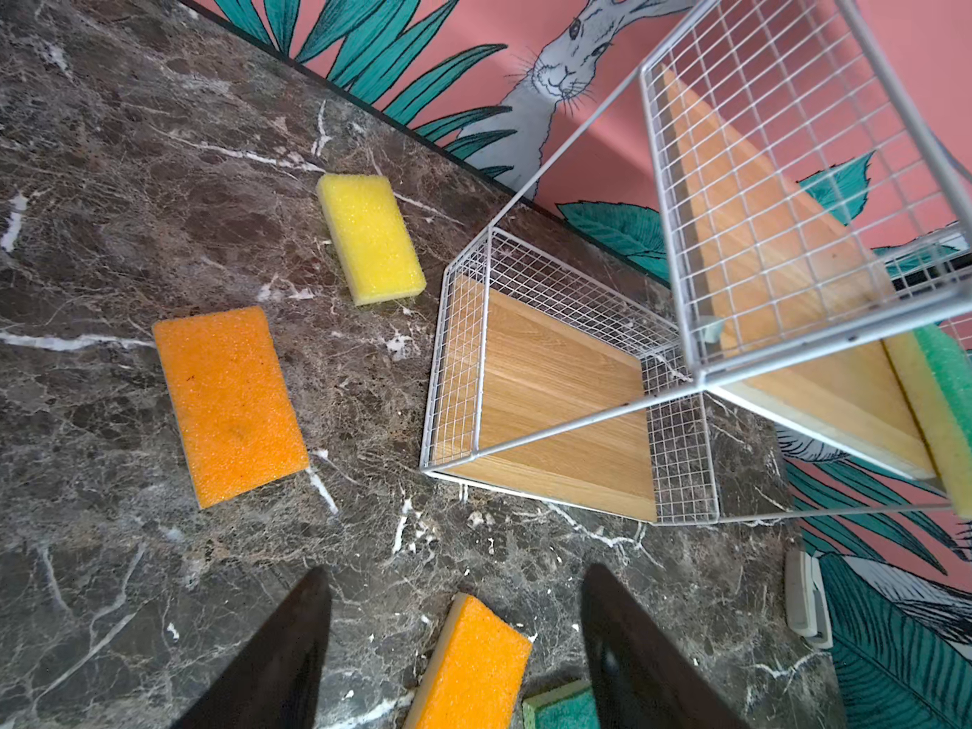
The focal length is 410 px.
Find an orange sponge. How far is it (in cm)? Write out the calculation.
Location: (219, 360)
Opposite edges: (204, 315), (255, 486)
Size in pixels = sqrt((255 - 204)^2 + (486 - 315)^2) = 178 px
True size ≈ 11.5 cm
Distance from the camera = focal length * true size / size in pixels = 410 * 11.5 / 178 = 26.5 cm
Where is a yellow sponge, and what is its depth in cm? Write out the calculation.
Location: (361, 211)
Opposite edges: (349, 174), (392, 299)
Size in pixels = sqrt((392 - 349)^2 + (299 - 174)^2) = 132 px
True size ≈ 11.7 cm
Distance from the camera = focal length * true size / size in pixels = 410 * 11.7 / 132 = 36.3 cm
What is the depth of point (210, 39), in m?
0.375
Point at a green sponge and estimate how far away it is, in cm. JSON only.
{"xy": [936, 353], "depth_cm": 27.6}
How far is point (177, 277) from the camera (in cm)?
29.9
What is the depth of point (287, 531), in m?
0.283
